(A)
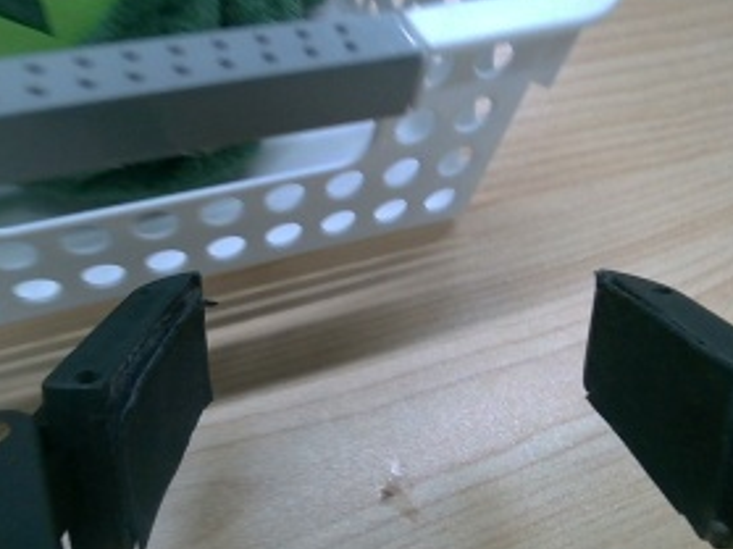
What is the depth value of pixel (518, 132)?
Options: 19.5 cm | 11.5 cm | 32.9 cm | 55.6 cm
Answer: 19.5 cm
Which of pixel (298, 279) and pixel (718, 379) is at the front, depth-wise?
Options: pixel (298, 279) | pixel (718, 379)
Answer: pixel (718, 379)
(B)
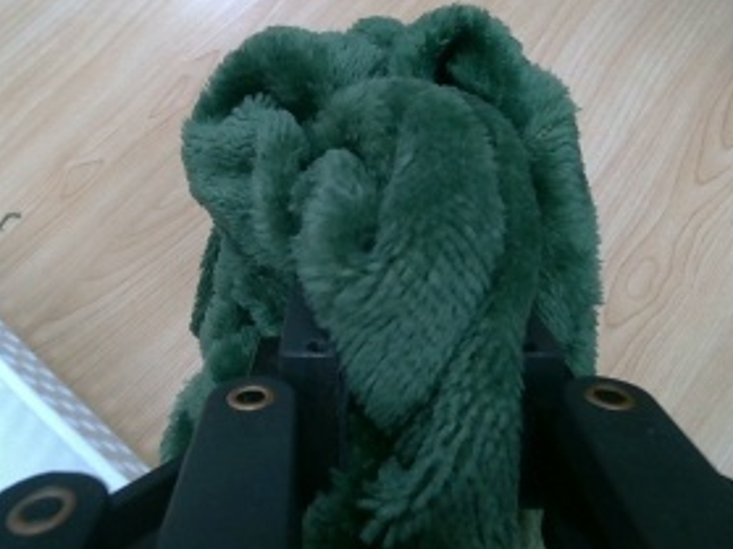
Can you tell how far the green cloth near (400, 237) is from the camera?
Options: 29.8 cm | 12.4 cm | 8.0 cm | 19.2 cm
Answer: 8.0 cm
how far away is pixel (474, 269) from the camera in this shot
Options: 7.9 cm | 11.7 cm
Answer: 7.9 cm
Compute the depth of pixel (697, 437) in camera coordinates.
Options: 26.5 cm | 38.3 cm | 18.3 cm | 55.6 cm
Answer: 26.5 cm
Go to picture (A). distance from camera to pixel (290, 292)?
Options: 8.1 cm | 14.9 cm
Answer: 14.9 cm
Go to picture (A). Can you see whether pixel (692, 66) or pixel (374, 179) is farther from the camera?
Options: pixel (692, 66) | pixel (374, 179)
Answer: pixel (692, 66)
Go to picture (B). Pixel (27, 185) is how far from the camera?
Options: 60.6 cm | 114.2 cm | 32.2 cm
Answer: 32.2 cm
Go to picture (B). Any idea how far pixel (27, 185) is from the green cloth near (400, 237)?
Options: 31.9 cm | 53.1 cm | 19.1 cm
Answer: 31.9 cm
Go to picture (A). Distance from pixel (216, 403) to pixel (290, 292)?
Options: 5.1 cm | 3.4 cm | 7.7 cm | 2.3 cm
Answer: 3.4 cm
